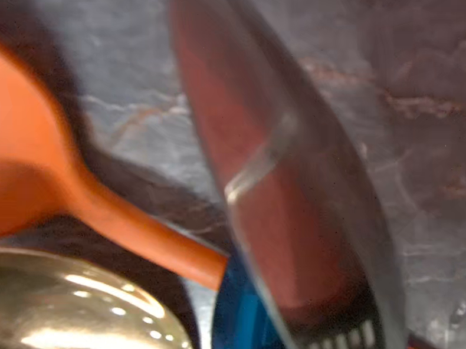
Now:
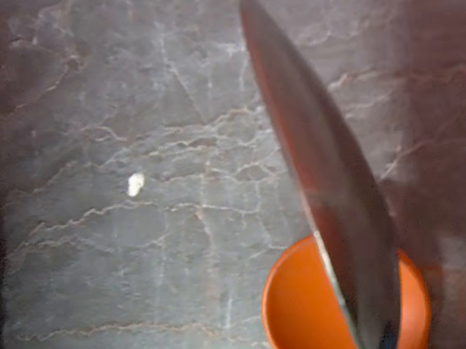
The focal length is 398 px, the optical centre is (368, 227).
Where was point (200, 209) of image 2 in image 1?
out of view
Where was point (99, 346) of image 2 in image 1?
out of view
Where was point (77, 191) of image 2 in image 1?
out of view
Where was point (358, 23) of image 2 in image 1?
out of view
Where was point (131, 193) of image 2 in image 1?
out of view
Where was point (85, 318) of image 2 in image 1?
out of view
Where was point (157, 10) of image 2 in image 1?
out of view
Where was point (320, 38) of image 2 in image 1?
out of view
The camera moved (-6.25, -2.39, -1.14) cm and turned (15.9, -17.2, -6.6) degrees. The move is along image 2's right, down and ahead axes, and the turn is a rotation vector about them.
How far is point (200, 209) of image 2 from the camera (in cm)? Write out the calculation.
In image 1: out of view, so can't triangulate
Estimated depth ~ 12.3 cm
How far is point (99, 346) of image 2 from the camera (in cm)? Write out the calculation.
In image 1: out of view, so can't triangulate
Estimated depth ~ 13.3 cm
